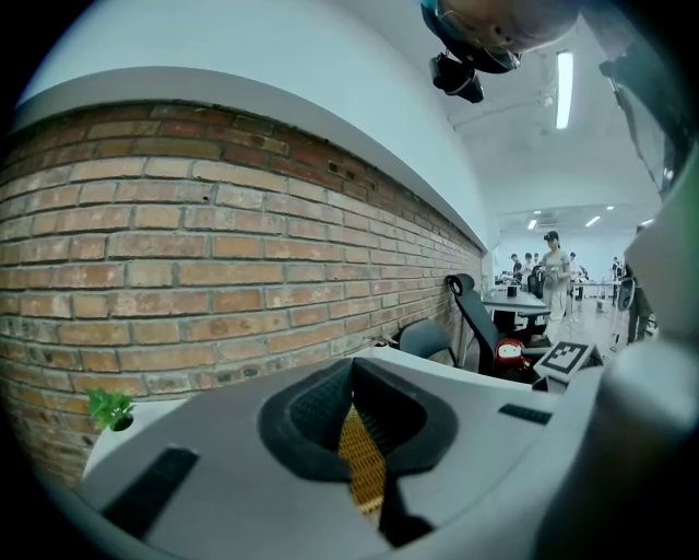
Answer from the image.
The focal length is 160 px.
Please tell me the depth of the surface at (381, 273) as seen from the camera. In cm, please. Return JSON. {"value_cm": 62.4}
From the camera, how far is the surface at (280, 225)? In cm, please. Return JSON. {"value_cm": 37.9}
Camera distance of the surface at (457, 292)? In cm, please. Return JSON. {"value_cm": 97.5}
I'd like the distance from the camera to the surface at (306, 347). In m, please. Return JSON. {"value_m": 0.420}
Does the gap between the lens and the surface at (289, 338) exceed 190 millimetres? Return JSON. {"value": true}
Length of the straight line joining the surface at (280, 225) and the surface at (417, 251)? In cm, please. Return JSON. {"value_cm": 68.5}
